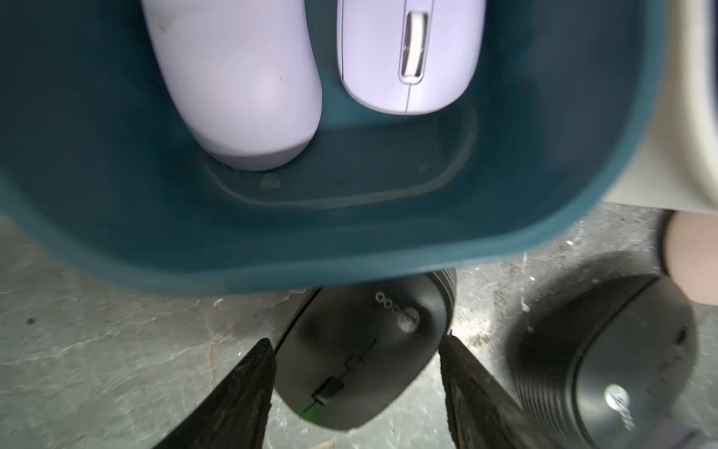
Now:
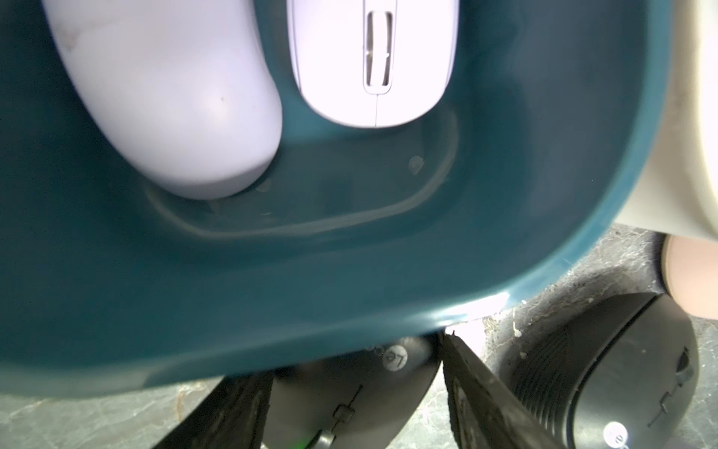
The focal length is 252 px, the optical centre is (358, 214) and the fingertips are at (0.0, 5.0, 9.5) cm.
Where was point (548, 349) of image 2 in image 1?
[554, 323]
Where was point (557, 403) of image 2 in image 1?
[561, 366]
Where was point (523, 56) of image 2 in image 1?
[539, 55]
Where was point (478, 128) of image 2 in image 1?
[495, 120]
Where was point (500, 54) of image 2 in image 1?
[518, 53]
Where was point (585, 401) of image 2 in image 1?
[589, 364]
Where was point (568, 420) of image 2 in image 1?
[572, 380]
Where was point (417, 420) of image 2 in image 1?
[428, 384]
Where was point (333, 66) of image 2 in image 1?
[373, 58]
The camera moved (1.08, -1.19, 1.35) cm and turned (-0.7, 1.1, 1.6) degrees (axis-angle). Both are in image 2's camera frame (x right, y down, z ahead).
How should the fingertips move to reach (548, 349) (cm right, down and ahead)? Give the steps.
In image 1: (554, 323)
Lens distortion: small
With the camera's turn undone = (554, 323) rotated by (0.7, -1.1, -1.6) degrees = (548, 312)
Shift in y = 312 − 349 = -37 px
Pixels from centre = 312 − 214 = 98 px
Depth = (focal length × move down − pixels from centre × move ahead) / shift = (252 × (-1.19) − 98 × 1.35) / (-37) = (-299.88 − 132.3) / (-37) = -432.18 / (-37) = 11.7 cm
Right of the camera ≈ 8.8 cm
Down from the camera ≈ 5.9 cm
From the fingertips = (right, down, depth) − fingertips = (8.8, 5.9, 11.7) − (0.0, 5.0, 9.5) = (8.8, 0.9, 2.2) cm
If I closed now, would that point be between the fingertips? no
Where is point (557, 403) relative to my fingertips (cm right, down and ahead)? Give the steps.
In image 1: (561, 366)
Lens distortion: small
With the camera's turn undone = (561, 366) rotated by (0.7, -1.1, -1.6) degrees = (556, 354)
Shift in y = 354 − 403 = -49 px
Pixels from centre = 354 − 214 = 140 px
Depth = (focal length × move down − pixels from centre × move ahead) / shift = (252 × (-1.19) − 140 × 1.35) / (-49) = (-299.88 − 189) / (-49) = -488.88 / (-49) = 10.0 cm
Right of the camera ≈ 7.9 cm
Down from the camera ≈ 7.0 cm
From the fingertips = (right, down, depth) − fingertips = (7.9, 7.0, 10.0) − (0.0, 5.0, 9.5) = (7.9, 2.0, 0.5) cm
If I closed now, would that point be between the fingertips? no
